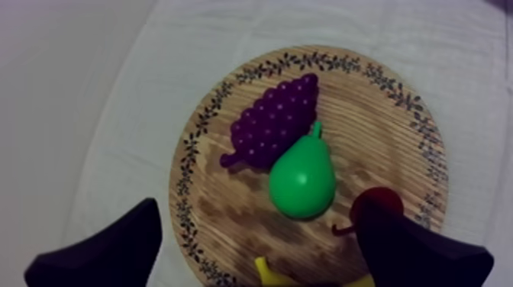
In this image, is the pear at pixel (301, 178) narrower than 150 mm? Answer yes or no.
yes
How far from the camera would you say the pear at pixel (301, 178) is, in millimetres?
The distance from the camera to the pear at pixel (301, 178) is 266 mm.
